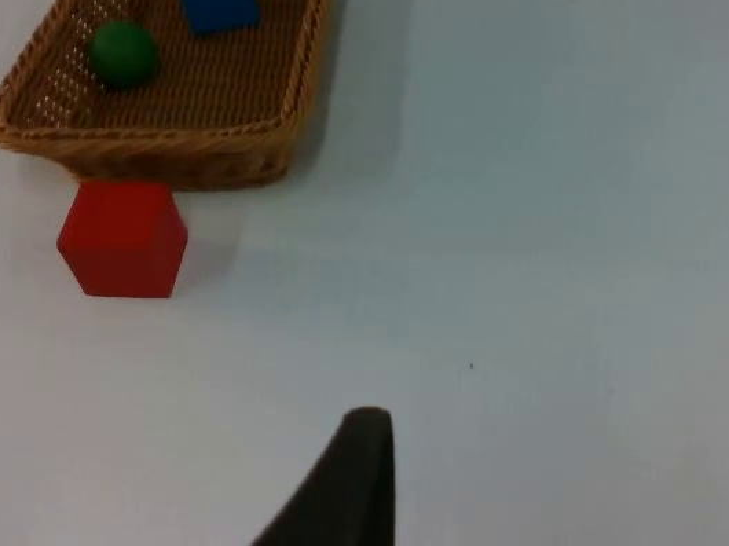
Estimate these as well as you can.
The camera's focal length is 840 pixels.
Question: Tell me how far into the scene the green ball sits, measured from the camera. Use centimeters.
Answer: 55.6 cm

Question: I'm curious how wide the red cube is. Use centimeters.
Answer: 7.1 cm

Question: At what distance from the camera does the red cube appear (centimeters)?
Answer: 44.7 cm

